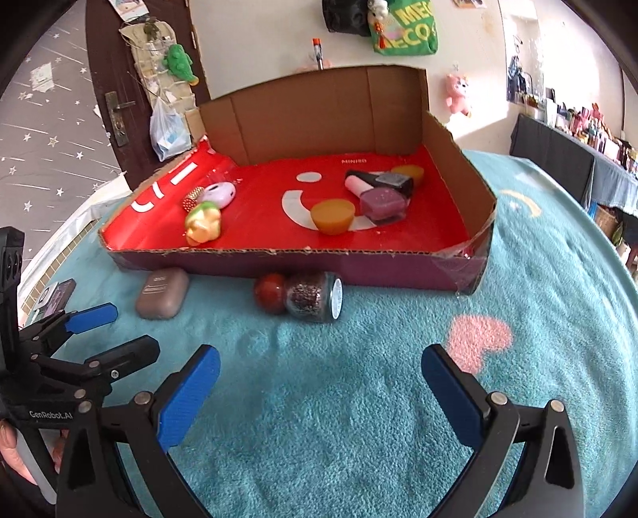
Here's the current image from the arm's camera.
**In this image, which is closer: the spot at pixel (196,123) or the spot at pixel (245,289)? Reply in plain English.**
That would be the spot at pixel (245,289).

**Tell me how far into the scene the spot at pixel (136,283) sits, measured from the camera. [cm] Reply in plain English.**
The camera is 21.0 centimeters from the spot at pixel (136,283).

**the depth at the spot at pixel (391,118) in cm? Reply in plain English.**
About 27.5 centimeters from the camera.

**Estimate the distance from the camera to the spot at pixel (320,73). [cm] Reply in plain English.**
Depth: 24.8 centimeters.

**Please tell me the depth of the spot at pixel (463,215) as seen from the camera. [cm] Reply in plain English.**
The depth is 14.9 centimeters.

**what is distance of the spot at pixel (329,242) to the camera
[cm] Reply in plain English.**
Somewhere near 19.7 centimeters.

